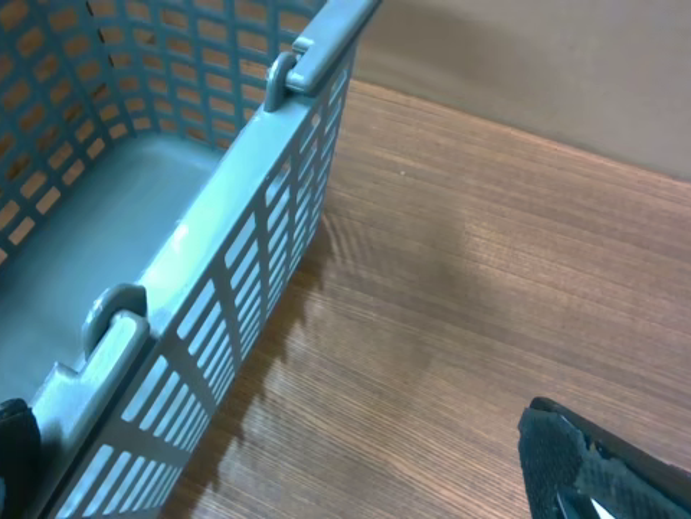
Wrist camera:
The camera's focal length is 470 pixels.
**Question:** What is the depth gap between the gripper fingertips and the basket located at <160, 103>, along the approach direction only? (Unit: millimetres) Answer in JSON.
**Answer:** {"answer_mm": 403}

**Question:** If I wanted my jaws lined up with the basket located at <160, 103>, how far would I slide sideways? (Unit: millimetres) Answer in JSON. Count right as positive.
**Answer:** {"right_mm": -120}

